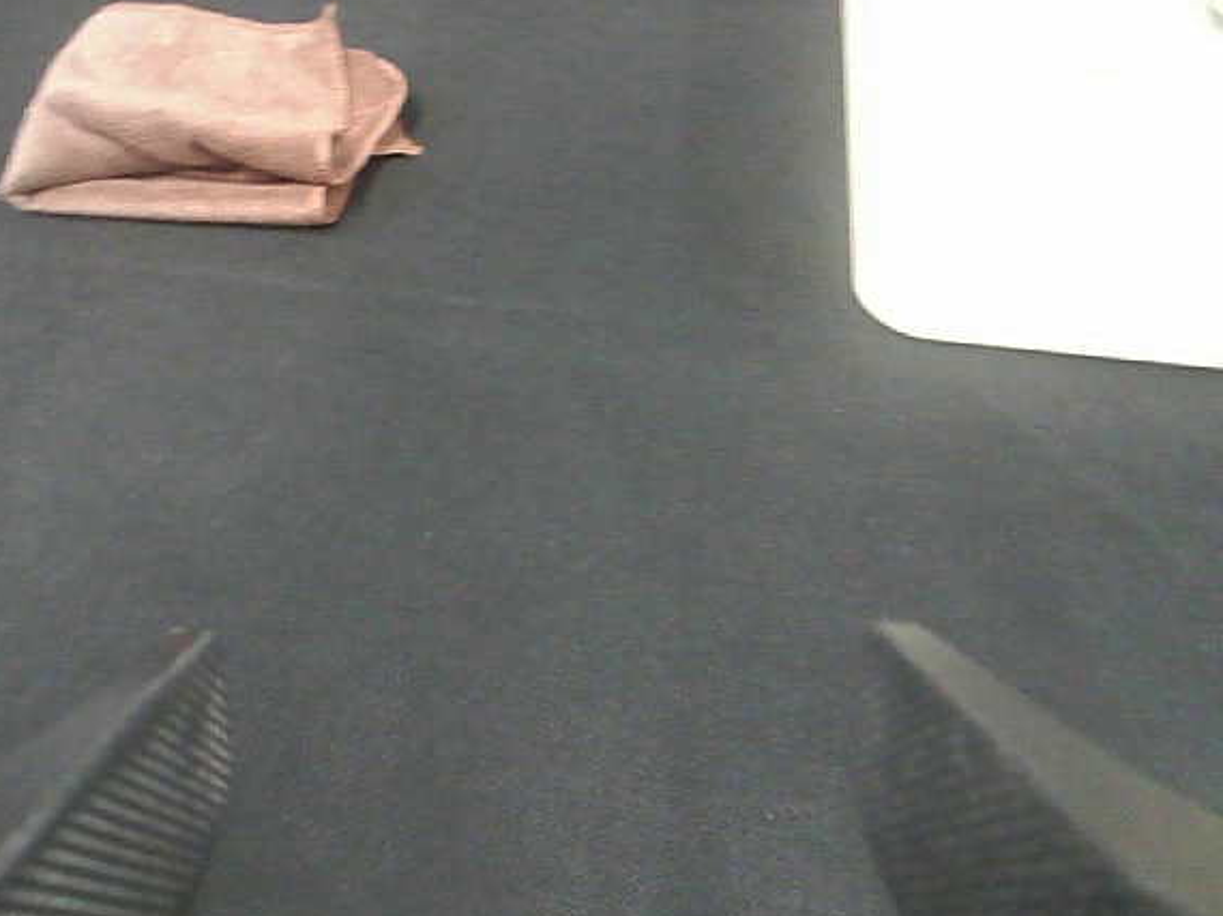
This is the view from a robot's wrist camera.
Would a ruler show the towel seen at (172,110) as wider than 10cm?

Yes.

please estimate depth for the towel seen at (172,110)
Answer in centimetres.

51.9cm.

